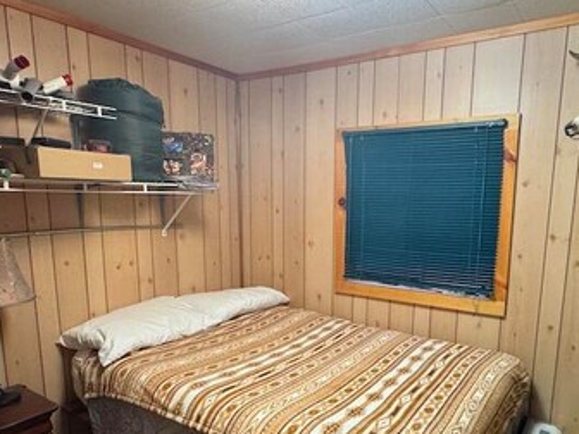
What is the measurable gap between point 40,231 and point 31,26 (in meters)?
0.92

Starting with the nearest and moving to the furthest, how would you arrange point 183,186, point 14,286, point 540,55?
point 14,286 → point 540,55 → point 183,186

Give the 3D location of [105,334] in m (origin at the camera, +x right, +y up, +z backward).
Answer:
(-0.83, -0.56, -2.03)

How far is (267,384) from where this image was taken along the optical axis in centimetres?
168

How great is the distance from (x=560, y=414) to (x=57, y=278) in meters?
2.60

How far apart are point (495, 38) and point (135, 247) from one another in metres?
2.20

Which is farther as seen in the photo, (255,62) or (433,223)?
(255,62)

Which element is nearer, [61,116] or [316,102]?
[61,116]

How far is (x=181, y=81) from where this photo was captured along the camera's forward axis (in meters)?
2.88

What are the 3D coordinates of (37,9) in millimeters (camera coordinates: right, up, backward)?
(-1119, 903, -2218)

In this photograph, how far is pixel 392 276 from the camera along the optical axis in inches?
101

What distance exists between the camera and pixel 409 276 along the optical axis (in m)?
2.51

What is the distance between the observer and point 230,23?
7.58 feet

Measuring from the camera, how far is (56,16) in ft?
7.48

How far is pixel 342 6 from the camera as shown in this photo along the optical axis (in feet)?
6.78

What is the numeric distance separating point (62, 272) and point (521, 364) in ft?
7.56

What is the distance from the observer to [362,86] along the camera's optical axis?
267cm

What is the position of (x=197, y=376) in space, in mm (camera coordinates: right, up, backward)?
(-367, -658, -1754)

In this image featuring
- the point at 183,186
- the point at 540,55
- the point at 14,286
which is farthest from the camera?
the point at 183,186

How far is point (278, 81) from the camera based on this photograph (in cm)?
305

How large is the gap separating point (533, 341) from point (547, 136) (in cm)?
101

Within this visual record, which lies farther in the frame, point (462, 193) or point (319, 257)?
point (319, 257)

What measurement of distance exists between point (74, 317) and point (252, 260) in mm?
1280
